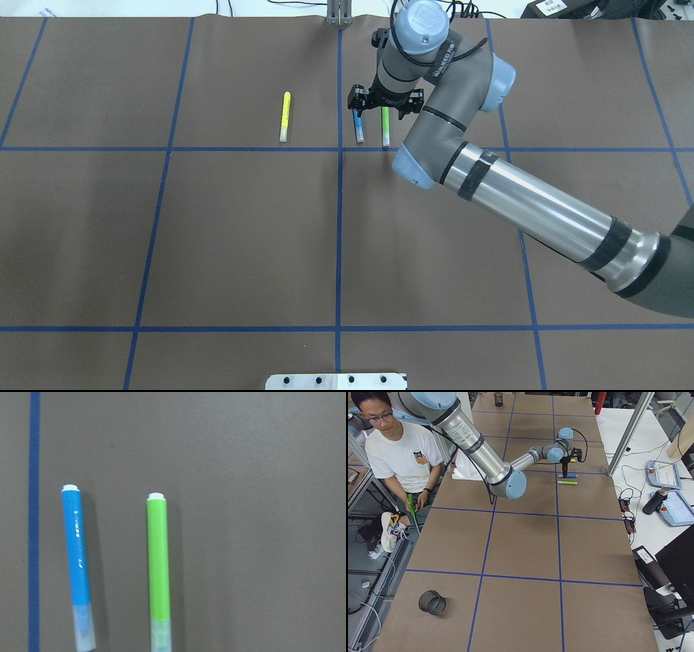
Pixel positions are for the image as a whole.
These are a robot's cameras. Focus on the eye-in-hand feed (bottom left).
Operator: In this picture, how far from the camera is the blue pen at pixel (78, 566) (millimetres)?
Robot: Estimated at 229 millimetres.
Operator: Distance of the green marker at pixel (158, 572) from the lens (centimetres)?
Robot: Close to 21.9 centimetres.
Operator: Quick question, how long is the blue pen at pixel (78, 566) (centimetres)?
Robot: close to 13.6 centimetres
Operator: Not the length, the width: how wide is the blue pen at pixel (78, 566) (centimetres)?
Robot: I'd put it at 1.4 centimetres.
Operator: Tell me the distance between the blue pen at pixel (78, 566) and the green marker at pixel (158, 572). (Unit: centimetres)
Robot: Just about 6.5 centimetres.
